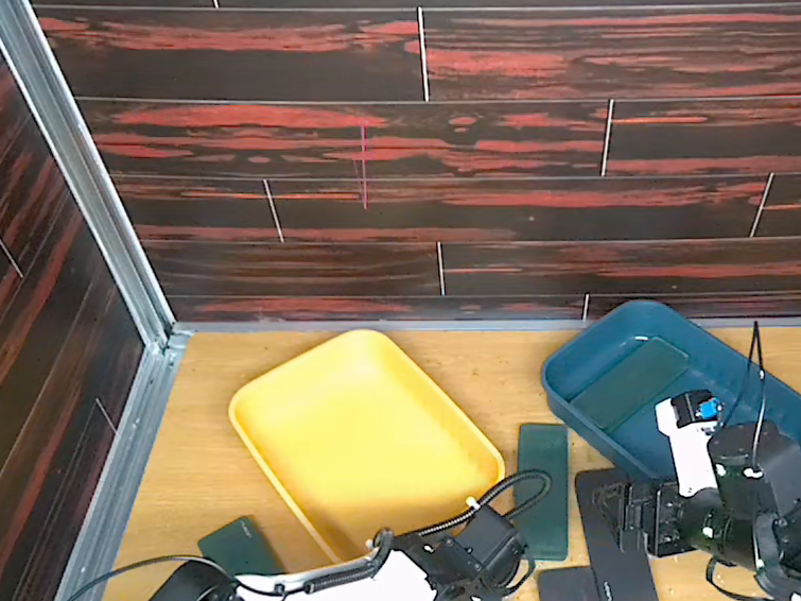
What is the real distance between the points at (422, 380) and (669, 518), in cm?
47.3
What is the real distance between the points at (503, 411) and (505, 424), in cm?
3.0
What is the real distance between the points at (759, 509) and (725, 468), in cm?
4.0
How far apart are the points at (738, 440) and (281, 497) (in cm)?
57.1
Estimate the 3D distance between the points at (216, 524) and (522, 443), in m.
0.413
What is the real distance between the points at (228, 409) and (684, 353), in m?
0.646
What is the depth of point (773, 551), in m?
0.590
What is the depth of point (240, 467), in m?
1.042
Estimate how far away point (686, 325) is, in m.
1.133
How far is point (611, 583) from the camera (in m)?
0.922
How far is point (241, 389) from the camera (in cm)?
106.3
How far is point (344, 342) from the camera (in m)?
1.117
